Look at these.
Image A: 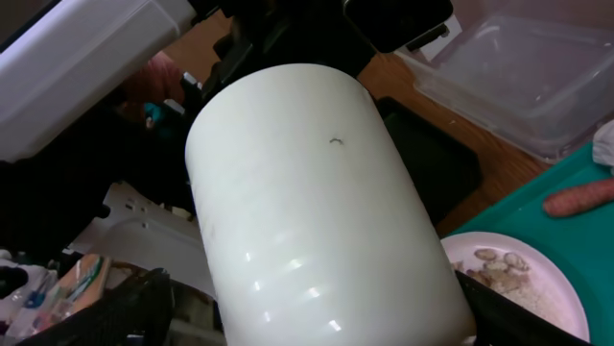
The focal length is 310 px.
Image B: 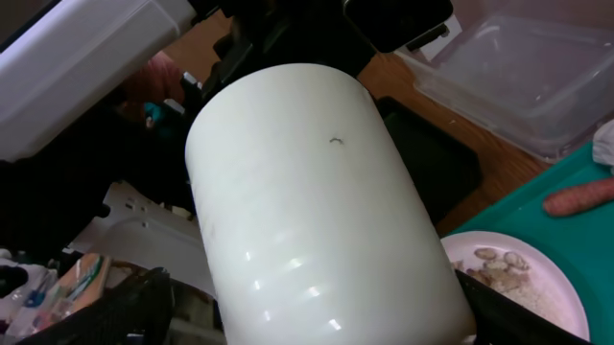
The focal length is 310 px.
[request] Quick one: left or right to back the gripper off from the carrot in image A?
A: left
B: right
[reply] A
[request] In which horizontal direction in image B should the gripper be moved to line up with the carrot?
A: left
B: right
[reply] B
